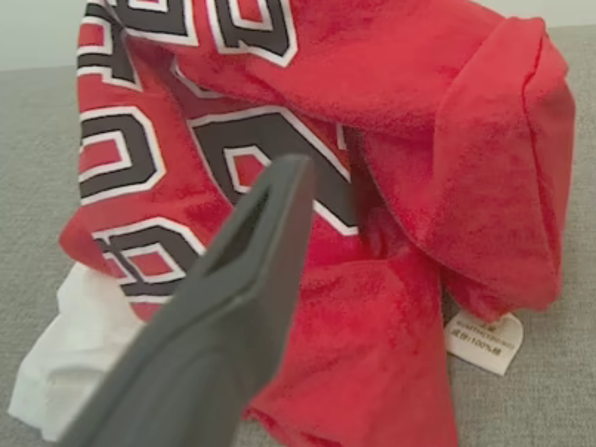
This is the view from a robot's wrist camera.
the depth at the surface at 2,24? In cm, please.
80.2 centimetres

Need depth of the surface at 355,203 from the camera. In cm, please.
24.2 centimetres

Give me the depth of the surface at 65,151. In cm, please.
42.9 centimetres

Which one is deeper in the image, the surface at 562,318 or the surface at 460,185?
the surface at 562,318

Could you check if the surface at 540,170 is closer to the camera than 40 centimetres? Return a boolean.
true

